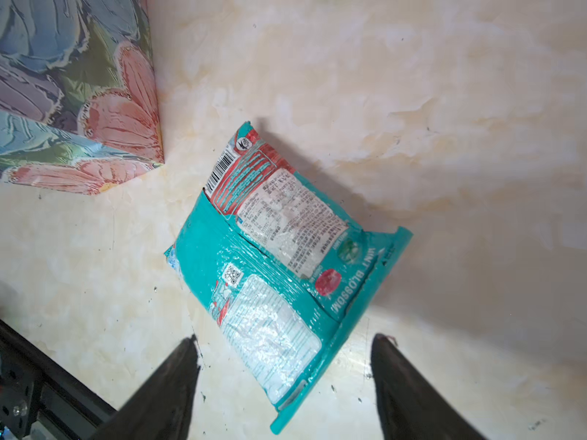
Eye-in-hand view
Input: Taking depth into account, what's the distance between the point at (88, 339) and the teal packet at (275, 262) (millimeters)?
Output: 255
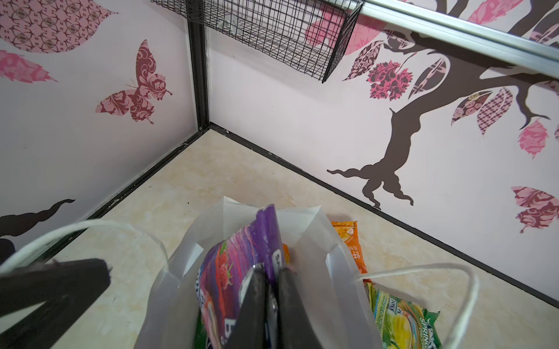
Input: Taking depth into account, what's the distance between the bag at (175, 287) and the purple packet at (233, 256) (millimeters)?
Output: 103
